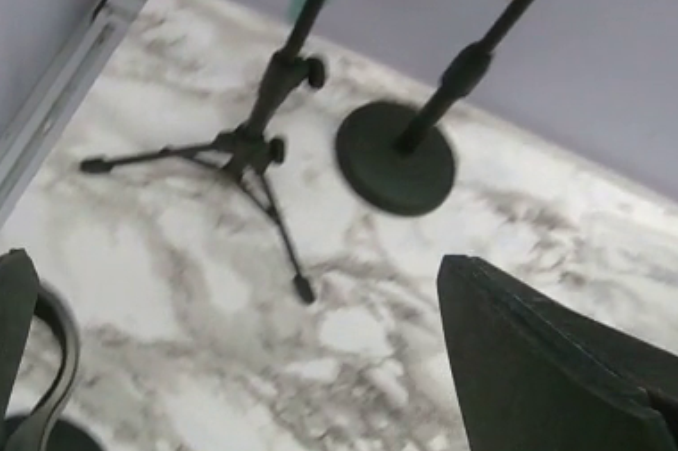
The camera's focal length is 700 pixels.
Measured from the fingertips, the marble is 35.8 cm away.
